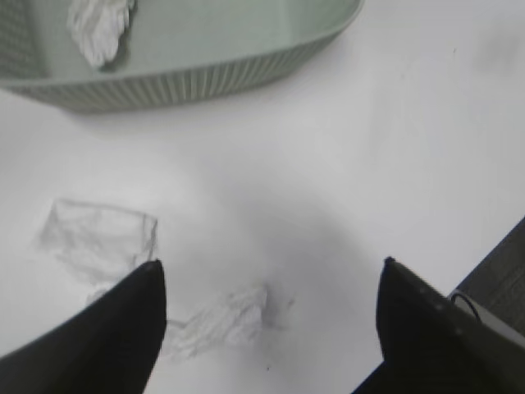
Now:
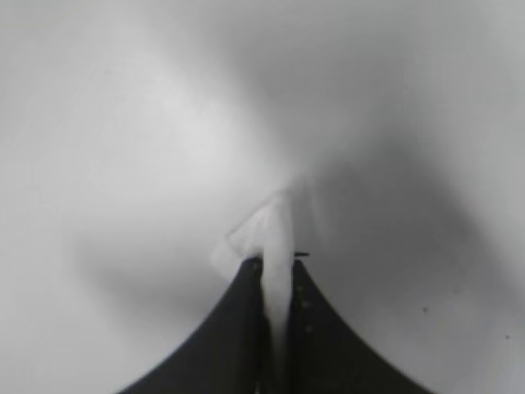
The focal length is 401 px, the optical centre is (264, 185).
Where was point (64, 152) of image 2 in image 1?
out of view
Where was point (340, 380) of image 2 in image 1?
on the gripper
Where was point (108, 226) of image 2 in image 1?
[17, 258]
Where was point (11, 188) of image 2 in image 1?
out of view
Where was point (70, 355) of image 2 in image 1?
out of view
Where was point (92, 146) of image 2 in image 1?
[11, 216]
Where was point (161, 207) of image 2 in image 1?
[47, 244]
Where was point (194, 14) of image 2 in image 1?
[64, 152]
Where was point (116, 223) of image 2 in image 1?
[22, 256]
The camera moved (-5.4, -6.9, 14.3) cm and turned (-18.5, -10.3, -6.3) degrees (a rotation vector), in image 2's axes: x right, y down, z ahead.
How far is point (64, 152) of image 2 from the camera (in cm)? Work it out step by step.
Same point in image 1: out of view, so can't triangulate
Estimated depth ≈ 12.6 cm
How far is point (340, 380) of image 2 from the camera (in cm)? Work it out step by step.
Same point in image 1: it moves with the camera, so can't triangulate
Estimated depth ≈ 6.4 cm
